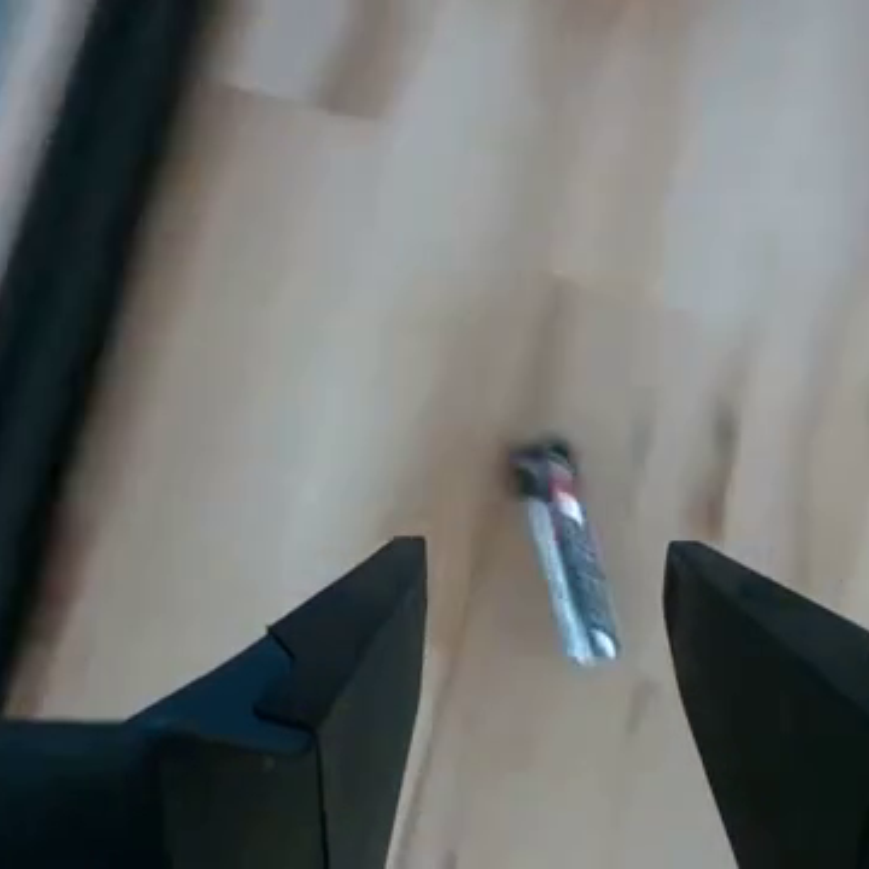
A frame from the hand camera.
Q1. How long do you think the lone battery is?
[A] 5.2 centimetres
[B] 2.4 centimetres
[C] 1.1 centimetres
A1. A

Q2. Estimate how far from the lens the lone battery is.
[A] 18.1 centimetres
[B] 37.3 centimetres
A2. A

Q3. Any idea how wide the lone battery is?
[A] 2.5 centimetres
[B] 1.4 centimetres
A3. B

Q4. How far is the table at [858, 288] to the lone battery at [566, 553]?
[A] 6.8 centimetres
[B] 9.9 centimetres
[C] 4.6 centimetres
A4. B

